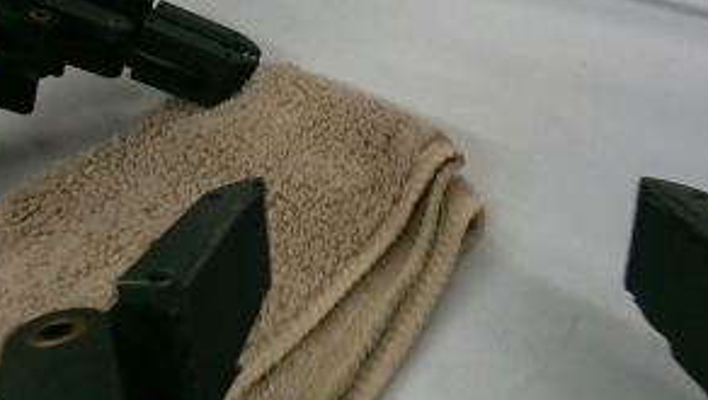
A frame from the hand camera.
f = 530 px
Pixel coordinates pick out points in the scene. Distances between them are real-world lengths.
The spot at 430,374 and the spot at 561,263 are 46 mm apart.
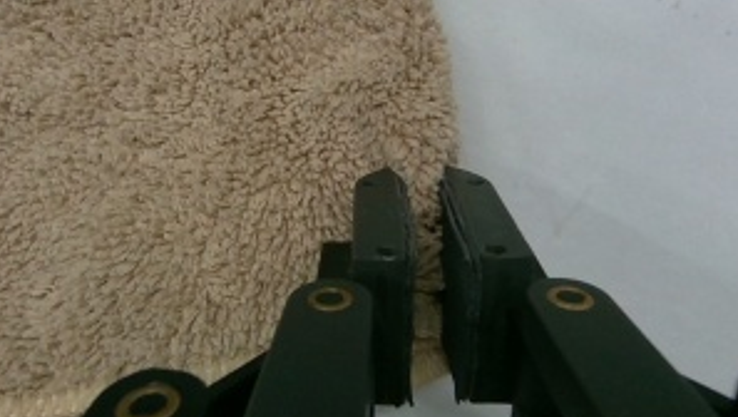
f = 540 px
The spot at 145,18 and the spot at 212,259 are 80 mm apart.
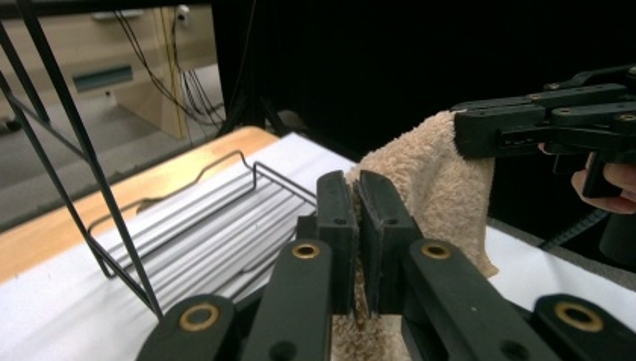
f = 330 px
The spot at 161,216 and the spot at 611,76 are 418 mm apart.
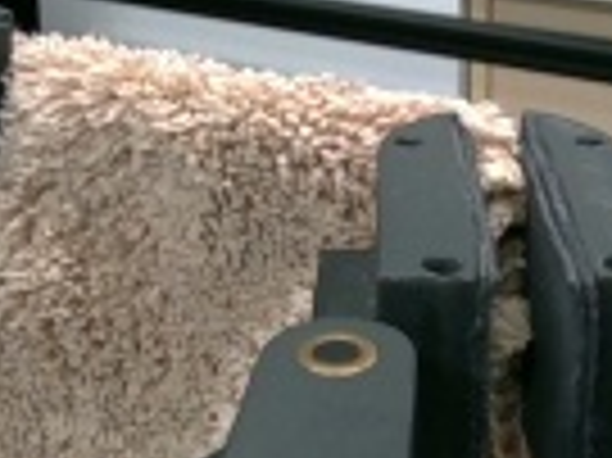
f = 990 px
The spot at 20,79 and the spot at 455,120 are 83 mm apart.
